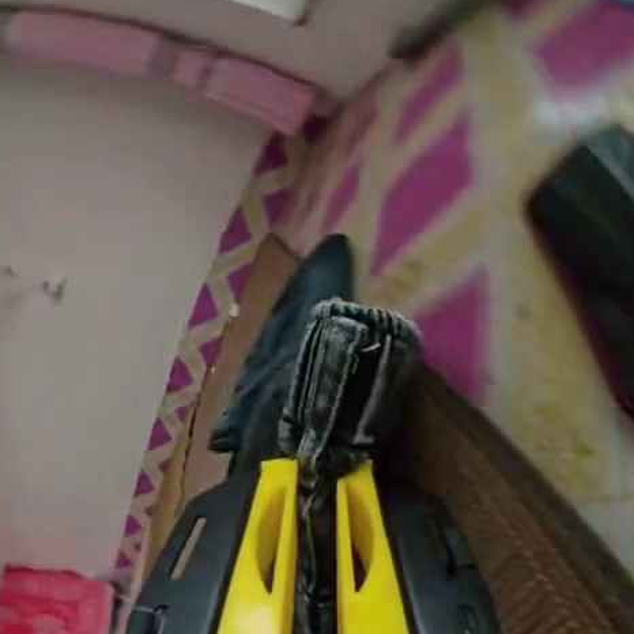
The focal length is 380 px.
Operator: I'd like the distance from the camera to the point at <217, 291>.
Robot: approx. 7.4 feet
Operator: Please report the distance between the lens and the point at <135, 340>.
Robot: approx. 7.4 feet
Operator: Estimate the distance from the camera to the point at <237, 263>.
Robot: approx. 7.4 feet
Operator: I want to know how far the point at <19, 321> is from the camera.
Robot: approx. 6.7 feet
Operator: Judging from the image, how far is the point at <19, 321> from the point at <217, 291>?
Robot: approx. 4.2 feet
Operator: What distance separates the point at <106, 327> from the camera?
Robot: approx. 7.2 feet
